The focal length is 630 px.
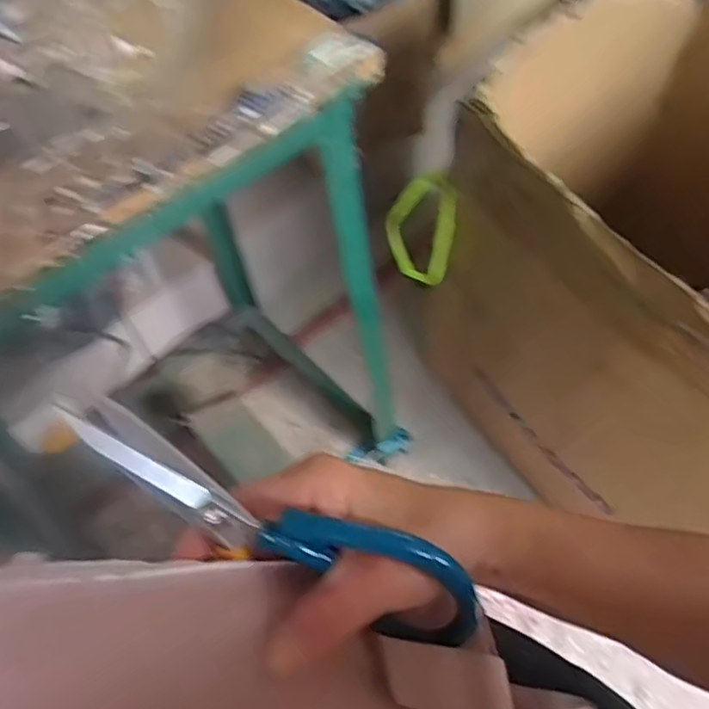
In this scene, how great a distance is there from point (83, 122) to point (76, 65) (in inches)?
2.67

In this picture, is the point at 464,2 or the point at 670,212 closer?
the point at 670,212

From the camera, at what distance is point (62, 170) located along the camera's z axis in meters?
0.421

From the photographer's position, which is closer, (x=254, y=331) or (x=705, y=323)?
(x=705, y=323)

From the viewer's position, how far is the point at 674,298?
559 mm

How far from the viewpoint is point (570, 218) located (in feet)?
2.042

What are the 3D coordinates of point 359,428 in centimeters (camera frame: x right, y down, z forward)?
(0.8, 12.6, 106.6)

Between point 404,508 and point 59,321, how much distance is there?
2.454 ft

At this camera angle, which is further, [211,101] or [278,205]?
[278,205]

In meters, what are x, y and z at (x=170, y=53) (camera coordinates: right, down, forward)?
(-0.146, -0.238, 0.499)

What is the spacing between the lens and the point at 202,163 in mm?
423

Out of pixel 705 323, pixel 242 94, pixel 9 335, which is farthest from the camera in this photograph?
pixel 9 335

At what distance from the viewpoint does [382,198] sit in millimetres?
1224

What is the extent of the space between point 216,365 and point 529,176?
0.725 m

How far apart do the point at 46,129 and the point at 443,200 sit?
1.689 feet

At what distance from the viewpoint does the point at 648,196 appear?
1.086 m

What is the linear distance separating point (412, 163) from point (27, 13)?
769mm

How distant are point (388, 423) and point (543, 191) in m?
0.463

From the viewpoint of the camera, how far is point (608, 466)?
816mm

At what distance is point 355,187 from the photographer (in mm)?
576

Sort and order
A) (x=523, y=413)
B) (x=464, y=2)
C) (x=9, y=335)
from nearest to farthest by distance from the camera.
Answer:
(x=9, y=335), (x=523, y=413), (x=464, y=2)

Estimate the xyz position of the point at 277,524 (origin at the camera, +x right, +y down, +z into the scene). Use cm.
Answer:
(-2.9, 6.4, 23.6)

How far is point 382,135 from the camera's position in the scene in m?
1.144
